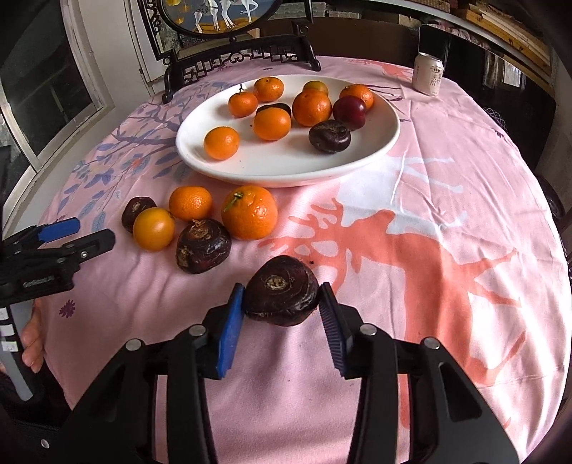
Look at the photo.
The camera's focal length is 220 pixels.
Q: Pick the farther one: the dark purple fruit @ <281, 295> or the drink can @ <428, 71>.
A: The drink can.
Q: width of the orange @ <249, 213>? No need to be exact.
A: ~4 centimetres.
Q: Please report the distance between the lens and the orange @ <249, 213>. No need to be exact.
A: ~14 centimetres.
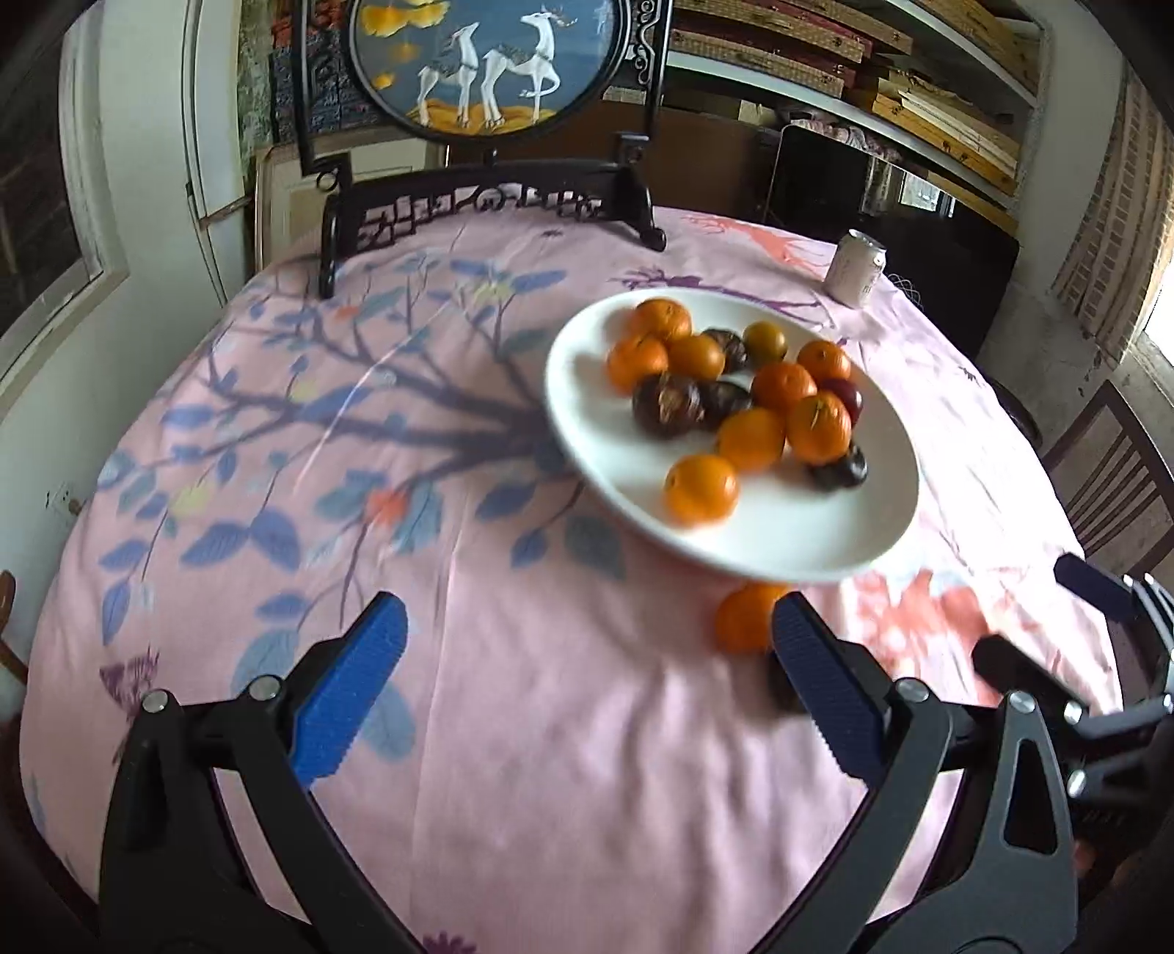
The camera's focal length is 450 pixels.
Q: width of the dark wrinkled fruit @ <666, 402>? No need to be exact.
A: ~4 centimetres.
Q: Please report the distance between the lens and the white plate @ <789, 531>. No need to be exact.
A: ~23 centimetres.
